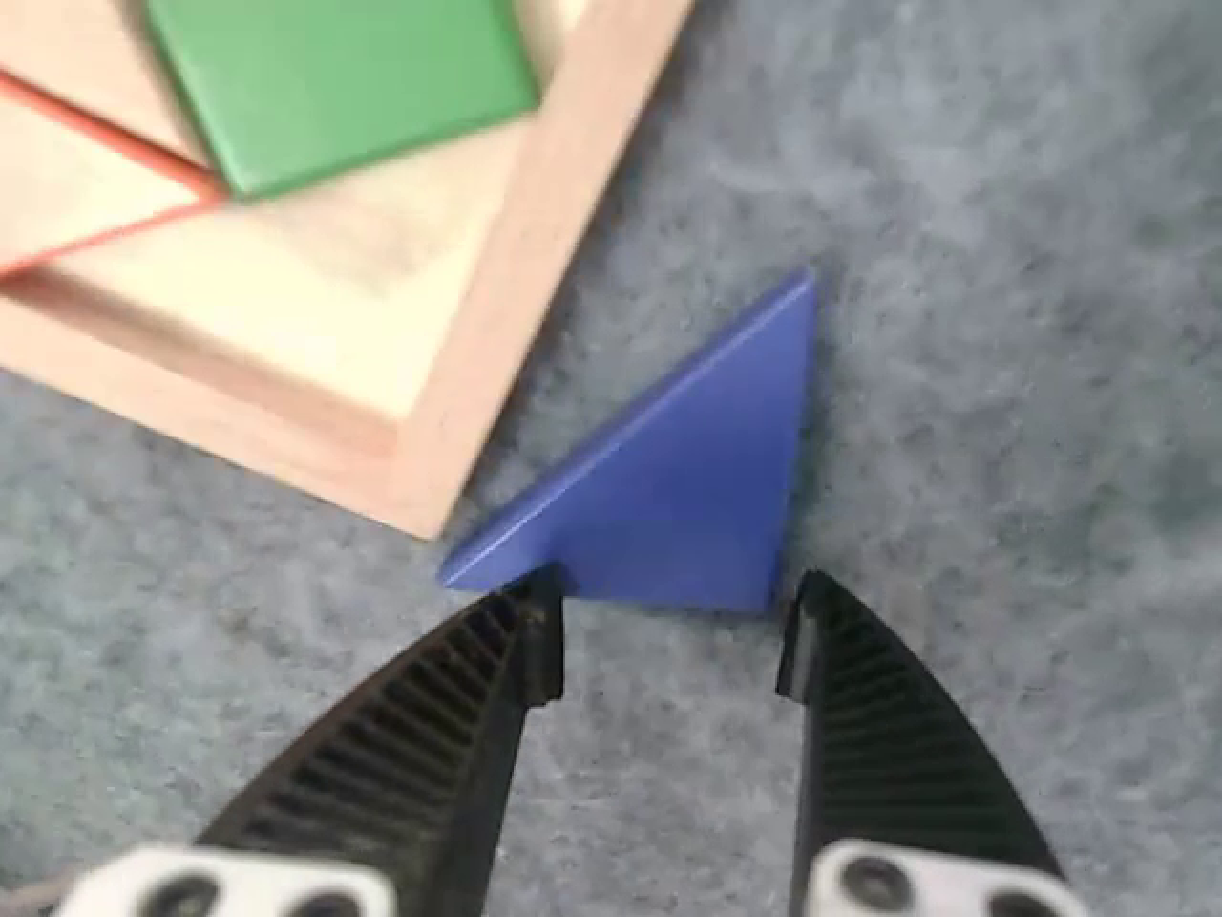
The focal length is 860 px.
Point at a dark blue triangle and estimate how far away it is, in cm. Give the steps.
Pixel: (678, 497)
Edges: (617, 418), (769, 604)
Apparent span = sqrt((769 - 617)^2 + (604 - 418)^2) = 240 px
True span: about 3.3 cm
Depth = focal length * true span / apparent span = 860 * 3.3 / 240 = 11.8 cm
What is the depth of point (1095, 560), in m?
0.123
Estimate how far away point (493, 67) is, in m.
0.090
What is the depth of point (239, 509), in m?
0.126
